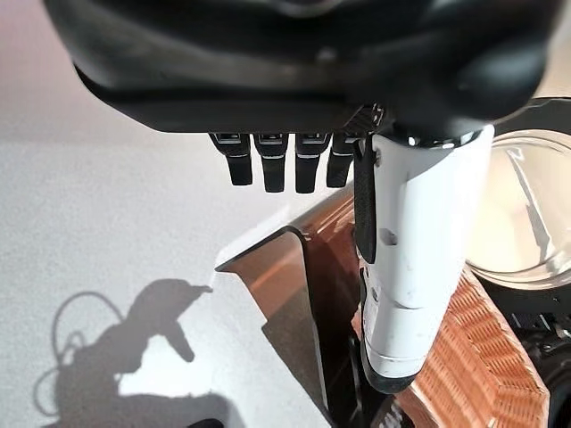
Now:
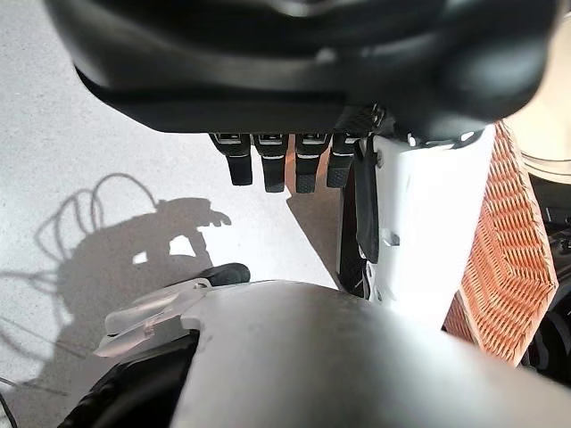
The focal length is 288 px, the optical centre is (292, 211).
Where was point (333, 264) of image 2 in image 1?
[320, 397]
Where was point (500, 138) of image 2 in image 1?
hidden
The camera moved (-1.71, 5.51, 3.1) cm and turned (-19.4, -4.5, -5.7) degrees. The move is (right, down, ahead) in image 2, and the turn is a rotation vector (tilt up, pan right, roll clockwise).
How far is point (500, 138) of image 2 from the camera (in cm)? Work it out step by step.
In image 1: hidden, so can't triangulate
Depth ≈ 51.6 cm
